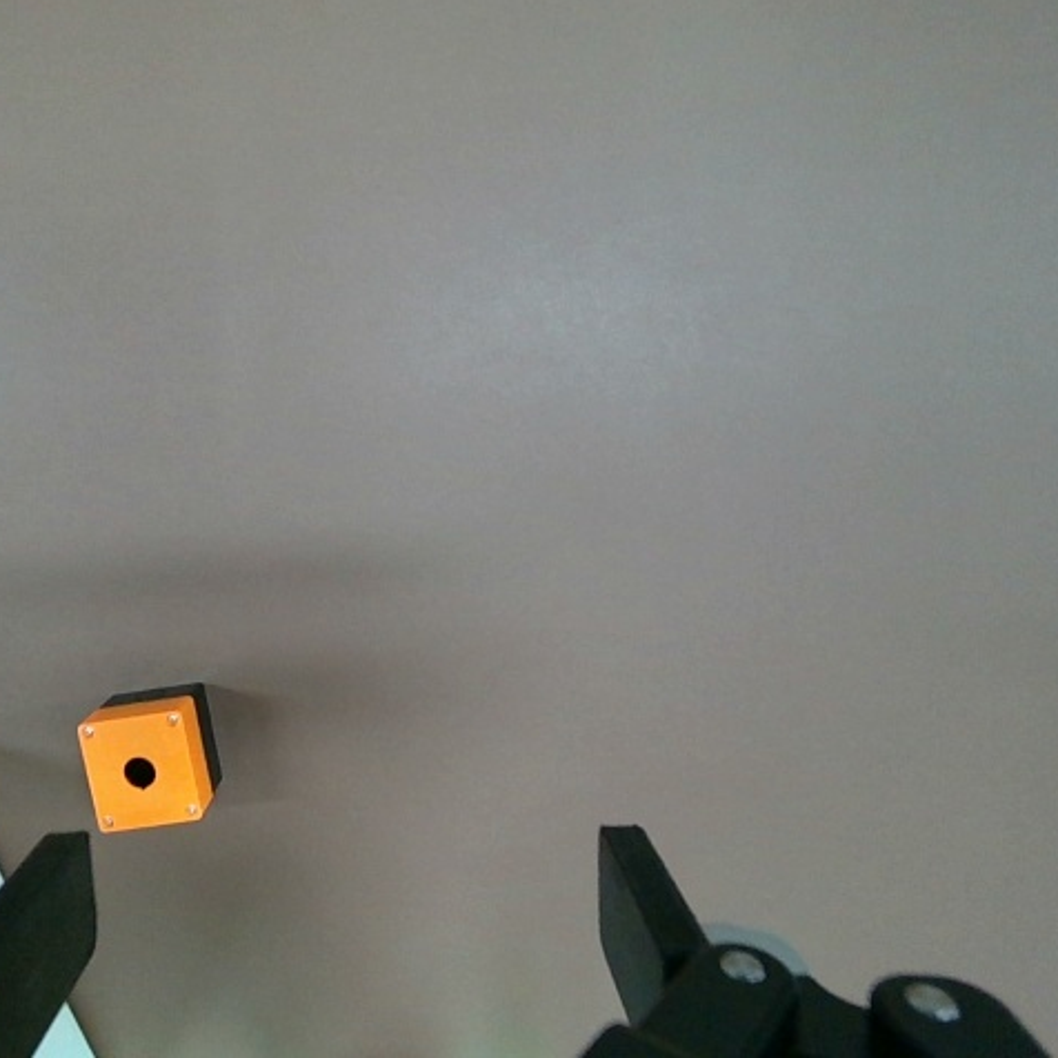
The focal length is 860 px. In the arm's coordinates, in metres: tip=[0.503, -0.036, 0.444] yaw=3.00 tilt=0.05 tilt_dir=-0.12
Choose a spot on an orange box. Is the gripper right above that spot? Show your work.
Orange box: pixel (147, 745)
Spot straight below the gripper: (415, 537)
Error right in the picture ~ -0.177 m
Error up in the picture ~ -0.130 m
Picture right, in the arm's axes = (cos(yaw), sin(yaw)) = (cos(3.00), sin(3.00)) = (-0.990, 0.141)
Picture up, in the arm's axes = (-sin(yaw), cos(yaw)) = (-0.141, -0.990)
Move = error right * picture right + error up * picture up = -0.177 * (-0.990, 0.141) + (-0.130) * (-0.141, -0.990) = (0.194, 0.104) m
Goal = tip + move = (0.503, -0.036) + (0.194, 0.104) = (0.697, 0.068) m
Distance to move = sqrt(0.194**2 + 0.104**2) = 0.220 m
Lined up (within 0.02 m)? 0.220 >= 0.02, so no
